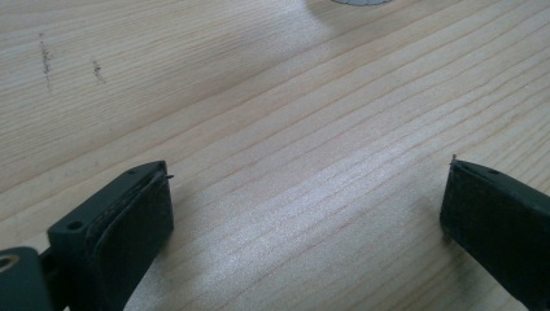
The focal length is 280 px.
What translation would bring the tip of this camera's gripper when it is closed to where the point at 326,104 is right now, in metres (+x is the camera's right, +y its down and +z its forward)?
(0.011, -0.028, 0.005)

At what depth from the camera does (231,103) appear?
0.118 m

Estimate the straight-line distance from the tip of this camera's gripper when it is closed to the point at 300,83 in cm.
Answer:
3.9

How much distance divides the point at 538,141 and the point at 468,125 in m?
0.026

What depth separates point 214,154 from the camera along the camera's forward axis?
107mm

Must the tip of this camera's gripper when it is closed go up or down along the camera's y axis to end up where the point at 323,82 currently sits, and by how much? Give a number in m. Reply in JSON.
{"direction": "up", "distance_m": 0.038}

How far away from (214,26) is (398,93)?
0.093m

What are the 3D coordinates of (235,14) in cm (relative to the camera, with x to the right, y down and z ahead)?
(-2.0, -7.2, 14.4)

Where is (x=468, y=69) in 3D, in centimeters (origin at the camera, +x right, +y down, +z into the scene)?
(8.8, -3.9, 12.5)

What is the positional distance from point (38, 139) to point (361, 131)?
0.422 feet

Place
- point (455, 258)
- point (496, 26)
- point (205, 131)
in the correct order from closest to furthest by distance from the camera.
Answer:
point (455, 258), point (205, 131), point (496, 26)

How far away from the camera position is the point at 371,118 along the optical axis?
0.114 m

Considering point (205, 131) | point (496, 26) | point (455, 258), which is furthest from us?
point (496, 26)

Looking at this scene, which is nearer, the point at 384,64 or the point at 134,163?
the point at 134,163

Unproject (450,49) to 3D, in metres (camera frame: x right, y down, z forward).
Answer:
(0.083, -0.049, 0.131)

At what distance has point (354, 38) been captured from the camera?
5.31 inches

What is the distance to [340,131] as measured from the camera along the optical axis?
0.365 feet

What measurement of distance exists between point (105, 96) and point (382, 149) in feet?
0.385

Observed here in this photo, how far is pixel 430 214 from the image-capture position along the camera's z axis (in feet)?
0.315

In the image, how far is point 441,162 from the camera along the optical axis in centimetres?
10.5

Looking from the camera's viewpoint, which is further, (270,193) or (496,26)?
(496,26)

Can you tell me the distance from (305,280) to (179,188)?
53 mm

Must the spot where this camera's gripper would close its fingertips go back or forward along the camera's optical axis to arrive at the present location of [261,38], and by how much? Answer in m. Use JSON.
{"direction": "forward", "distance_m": 0.023}

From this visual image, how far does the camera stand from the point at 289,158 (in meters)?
0.106

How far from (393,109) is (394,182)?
0.033 metres

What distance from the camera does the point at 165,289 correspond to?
0.283 ft
